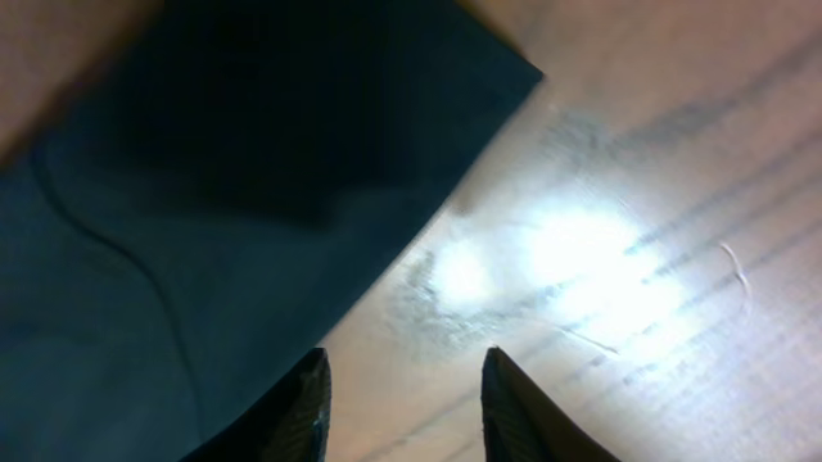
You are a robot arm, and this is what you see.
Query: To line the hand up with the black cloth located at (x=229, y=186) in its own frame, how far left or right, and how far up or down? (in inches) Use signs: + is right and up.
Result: -2.1, 1.3
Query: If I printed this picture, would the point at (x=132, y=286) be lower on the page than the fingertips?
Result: no
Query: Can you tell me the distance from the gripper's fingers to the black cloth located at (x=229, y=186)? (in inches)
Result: 3.0
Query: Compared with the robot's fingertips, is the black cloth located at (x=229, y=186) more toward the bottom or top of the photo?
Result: top
